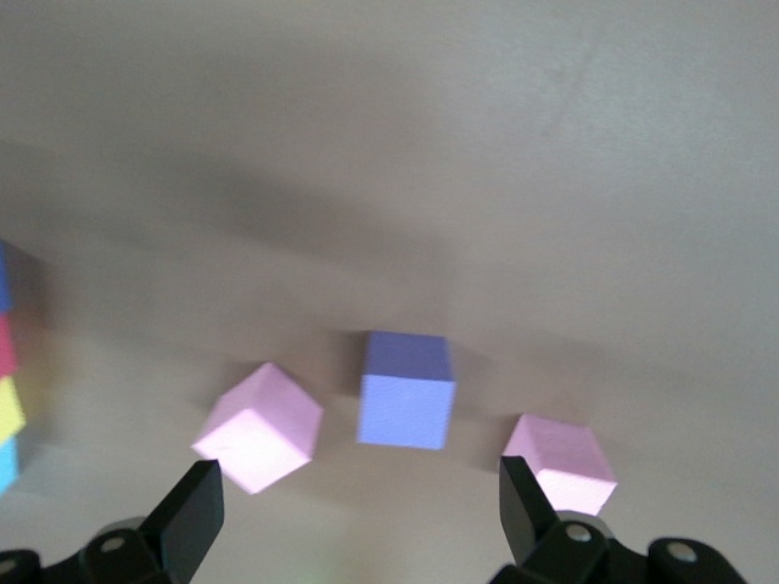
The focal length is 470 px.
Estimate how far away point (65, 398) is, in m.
0.406
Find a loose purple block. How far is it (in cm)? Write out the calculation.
Location: (407, 389)
Opposite edges: (402, 447), (412, 334)
Span in pixels = sqrt((412 - 402)^2 + (447 - 334)^2) = 113 px
True span ≈ 8.3 cm
Distance = focal length * true span / span in pixels = 470 * 8.3 / 113 = 34.5 cm
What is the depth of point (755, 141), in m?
0.299
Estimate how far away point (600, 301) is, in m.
0.351
